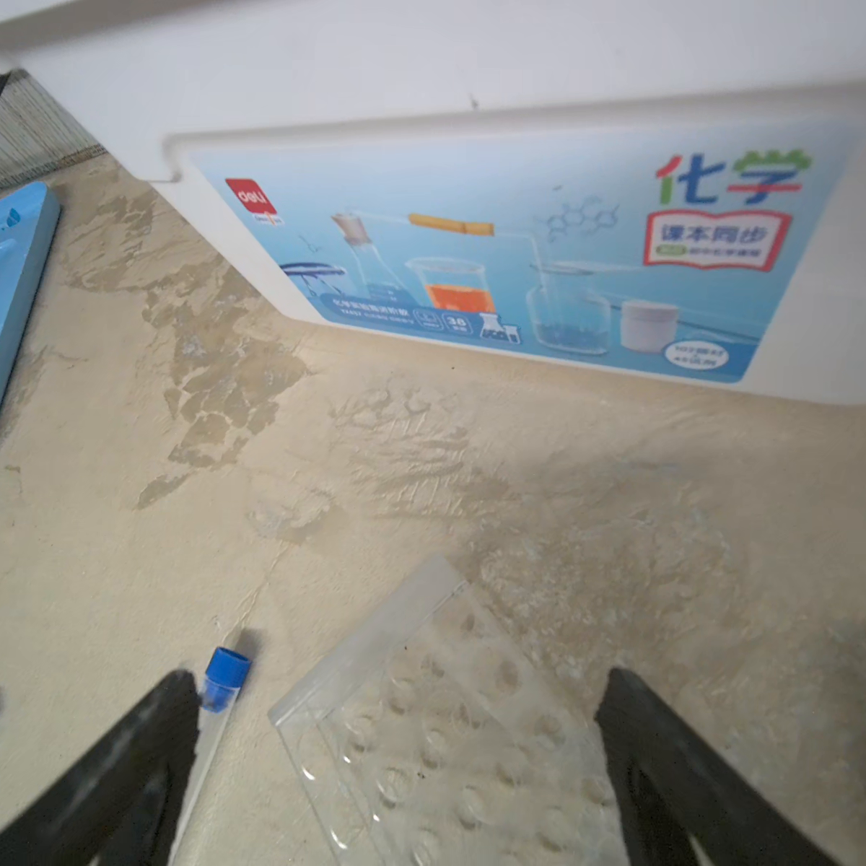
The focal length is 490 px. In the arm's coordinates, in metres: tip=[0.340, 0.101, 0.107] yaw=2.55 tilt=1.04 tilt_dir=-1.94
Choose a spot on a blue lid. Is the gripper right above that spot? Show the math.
Blue lid: at (227, 669)
Where the gripper would land: (489, 717)
Gap right in the picture ≈ -0.102 m
Gap up in the picture ≈ 0.018 m
Picture right, in the arm's axes = (cos(yaw), sin(yaw)) = (cos(2.55), sin(2.55)) = (-0.830, 0.558)
Picture up, in the arm's axes = (-sin(yaw), cos(yaw)) = (-0.558, -0.830)
Move = gap right · picture right + gap up · picture up = -0.102 · (-0.830, 0.558) + 0.018 · (-0.558, -0.830) = (0.075, -0.072) m
New position = tip + move = (0.340, 0.101) + (0.075, -0.072) = (0.415, 0.029) m
Distance to move = √(0.075² + (-0.072)²) = 0.104 m
Lined up (within 0.02 m)? 0.104 ≥ 0.02, so no
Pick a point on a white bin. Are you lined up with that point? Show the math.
White bin: at (823, 175)
Where the gripper would land: (489, 717)
Gap right in the picture ≈ 0.096 m
Gap up in the picture ≈ 0.083 m
Picture right, in the arm's axes = (cos(yaw), sin(yaw)) = (cos(2.55), sin(2.55)) = (-0.830, 0.558)
Picture up, in the arm's axes = (-sin(yaw), cos(yaw)) = (-0.558, -0.830)
Move = gap right · picture right + gap up · picture up = 0.096 · (-0.830, 0.558) + 0.083 · (-0.558, -0.830) = (-0.126, -0.015) m
New position = tip + move = (0.340, 0.101) + (-0.126, -0.015) = (0.214, 0.086) m
Distance to move = √((-0.126)² + (-0.015)²) = 0.127 m
Lined up (within 0.02 m)? 0.127 ≥ 0.02, so no
